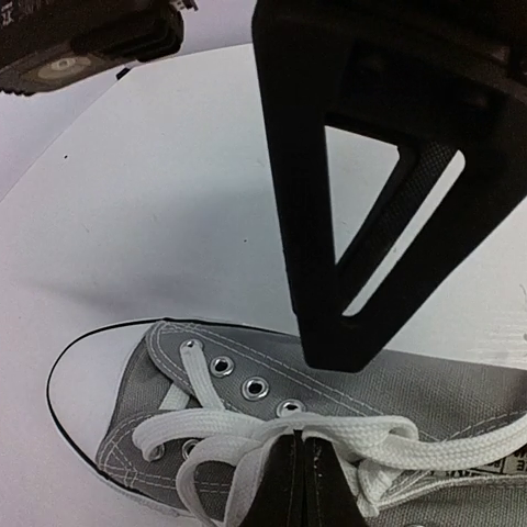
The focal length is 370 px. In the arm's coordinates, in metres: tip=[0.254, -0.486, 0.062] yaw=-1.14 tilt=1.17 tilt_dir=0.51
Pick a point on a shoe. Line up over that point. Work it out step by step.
Shoe: at (501, 427)
Going straight down, the gripper lands at: (334, 473)
Gap right in the picture ≈ 0.053 m
Gap up in the picture ≈ -0.001 m
Picture right, in the arm's axes = (cos(yaw), sin(yaw)) = (cos(-1.14), sin(-1.14)) = (0.418, -0.909)
Picture up, in the arm's axes = (-sin(yaw), cos(yaw)) = (0.909, 0.418)
Move = gap right · picture right + gap up · picture up = 0.053 · (0.418, -0.909) + (-0.001) · (0.909, 0.418) = (0.021, -0.049) m
Goal = tip + move = (0.254, -0.486) + (0.021, -0.049) = (0.275, -0.535) m
Distance to move = √(0.021² + (-0.049)²) = 0.053 m
Lined up already (within 0.02 m)? 0.053 ≥ 0.02, so no
